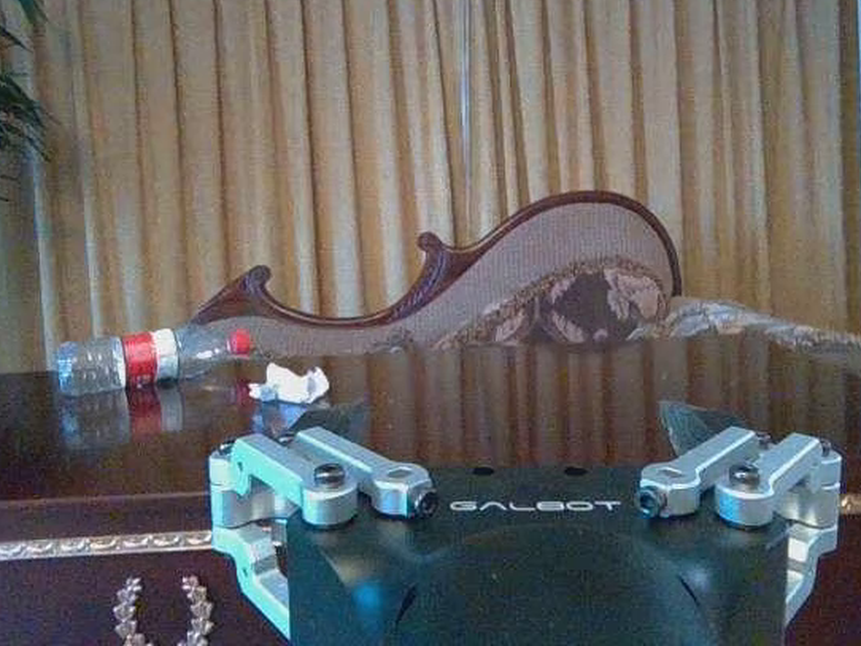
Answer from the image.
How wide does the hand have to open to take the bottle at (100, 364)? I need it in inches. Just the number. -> 2.3
